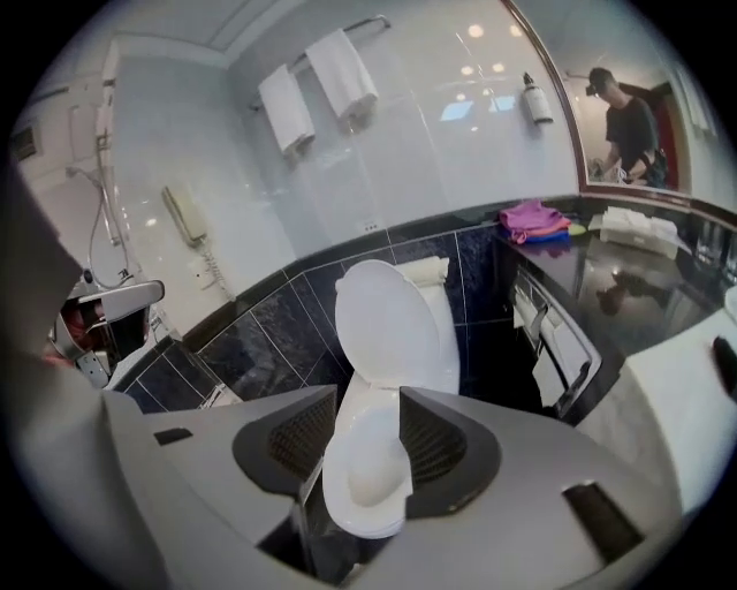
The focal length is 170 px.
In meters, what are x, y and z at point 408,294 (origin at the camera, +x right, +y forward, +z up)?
(0.106, 0.478, 0.017)

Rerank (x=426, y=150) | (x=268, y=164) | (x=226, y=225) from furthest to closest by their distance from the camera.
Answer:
1. (x=268, y=164)
2. (x=226, y=225)
3. (x=426, y=150)

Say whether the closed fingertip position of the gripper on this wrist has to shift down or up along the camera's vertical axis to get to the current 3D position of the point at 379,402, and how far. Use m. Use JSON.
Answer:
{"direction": "down", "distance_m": 0.304}

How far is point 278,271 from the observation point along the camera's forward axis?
692 mm

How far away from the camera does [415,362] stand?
54.6 centimetres

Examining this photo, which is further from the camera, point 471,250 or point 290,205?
point 290,205

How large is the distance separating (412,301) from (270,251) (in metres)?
0.611

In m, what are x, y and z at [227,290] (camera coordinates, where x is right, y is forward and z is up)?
(-0.466, 0.476, 0.032)

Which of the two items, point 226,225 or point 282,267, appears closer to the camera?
point 226,225

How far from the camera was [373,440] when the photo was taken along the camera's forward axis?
20.68 inches

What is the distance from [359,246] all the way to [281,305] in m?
0.412

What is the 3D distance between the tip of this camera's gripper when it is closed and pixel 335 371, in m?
0.936

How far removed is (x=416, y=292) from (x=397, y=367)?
0.280 meters

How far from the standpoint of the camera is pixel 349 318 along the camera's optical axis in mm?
586

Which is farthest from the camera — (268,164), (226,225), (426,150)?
(268,164)

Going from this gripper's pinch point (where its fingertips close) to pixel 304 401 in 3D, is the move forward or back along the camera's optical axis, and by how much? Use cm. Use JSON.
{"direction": "back", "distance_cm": 2.2}

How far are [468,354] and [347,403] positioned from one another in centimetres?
61.5

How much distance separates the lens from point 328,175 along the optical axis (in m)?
0.549

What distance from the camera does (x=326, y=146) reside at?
0.492 metres

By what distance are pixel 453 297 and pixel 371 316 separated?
35.0cm

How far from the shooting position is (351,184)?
54.8cm

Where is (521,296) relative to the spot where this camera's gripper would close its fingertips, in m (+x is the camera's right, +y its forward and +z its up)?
(0.382, 0.248, 0.063)

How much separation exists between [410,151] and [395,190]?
135 mm

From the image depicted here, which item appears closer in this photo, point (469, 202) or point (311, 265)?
point (469, 202)

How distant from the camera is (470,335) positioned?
0.723m

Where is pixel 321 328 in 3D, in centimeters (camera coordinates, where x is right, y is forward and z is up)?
(-25.8, 90.4, -15.1)

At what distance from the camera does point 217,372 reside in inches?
16.53
